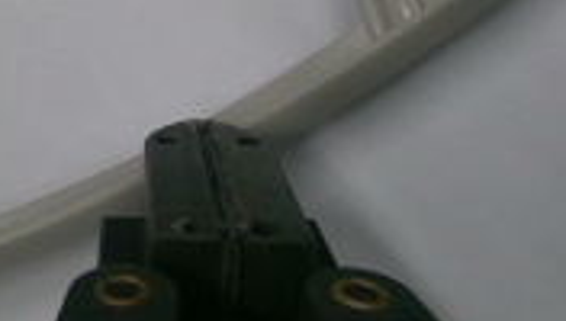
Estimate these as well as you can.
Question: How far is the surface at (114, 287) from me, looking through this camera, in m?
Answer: About 0.071 m.

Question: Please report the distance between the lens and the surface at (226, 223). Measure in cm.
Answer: About 7.9 cm.

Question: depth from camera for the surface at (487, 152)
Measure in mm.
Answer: About 143 mm.

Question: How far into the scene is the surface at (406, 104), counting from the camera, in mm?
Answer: About 147 mm.

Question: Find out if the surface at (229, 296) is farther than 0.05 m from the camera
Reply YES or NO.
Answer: YES.

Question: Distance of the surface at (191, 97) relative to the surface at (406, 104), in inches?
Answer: About 1.8 in.

